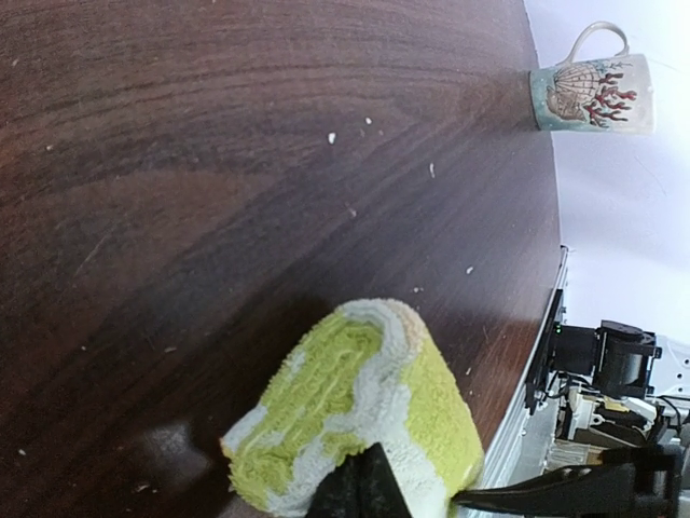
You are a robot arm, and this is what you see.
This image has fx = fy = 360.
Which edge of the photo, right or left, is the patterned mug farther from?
left
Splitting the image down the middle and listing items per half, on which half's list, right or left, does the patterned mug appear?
right
